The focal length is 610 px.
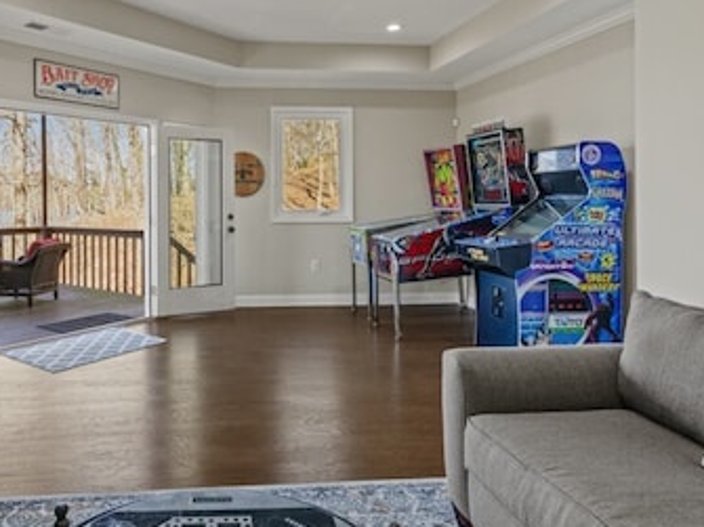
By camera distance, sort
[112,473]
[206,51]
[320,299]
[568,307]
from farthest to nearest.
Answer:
1. [320,299]
2. [206,51]
3. [568,307]
4. [112,473]

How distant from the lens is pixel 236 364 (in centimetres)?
466

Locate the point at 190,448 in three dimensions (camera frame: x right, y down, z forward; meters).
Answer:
(-0.83, 0.93, 3.10)

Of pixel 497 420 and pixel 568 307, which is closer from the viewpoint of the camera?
pixel 497 420

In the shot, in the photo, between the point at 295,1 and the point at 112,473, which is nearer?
the point at 112,473

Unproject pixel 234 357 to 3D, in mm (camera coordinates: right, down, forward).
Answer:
(-952, 744, 4838)

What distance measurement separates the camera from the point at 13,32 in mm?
4424

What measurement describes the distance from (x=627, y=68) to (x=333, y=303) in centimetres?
385

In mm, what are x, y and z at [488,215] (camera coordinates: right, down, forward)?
(1168, -452, 5758)

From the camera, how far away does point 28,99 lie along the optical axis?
4.68 metres

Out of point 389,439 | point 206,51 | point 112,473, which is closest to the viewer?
point 112,473

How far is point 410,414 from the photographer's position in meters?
3.76

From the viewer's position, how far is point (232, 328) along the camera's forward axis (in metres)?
5.92

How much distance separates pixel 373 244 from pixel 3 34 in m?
3.85

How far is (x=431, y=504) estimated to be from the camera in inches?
105

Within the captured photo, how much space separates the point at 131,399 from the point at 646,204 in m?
3.01

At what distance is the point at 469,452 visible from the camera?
2303 millimetres

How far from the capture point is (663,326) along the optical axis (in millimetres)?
2417

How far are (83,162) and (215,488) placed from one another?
25.0ft

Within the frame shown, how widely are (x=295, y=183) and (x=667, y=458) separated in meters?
5.61

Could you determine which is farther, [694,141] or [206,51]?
[206,51]

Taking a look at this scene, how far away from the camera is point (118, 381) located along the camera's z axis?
13.4 feet

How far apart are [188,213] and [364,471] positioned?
13.9 feet
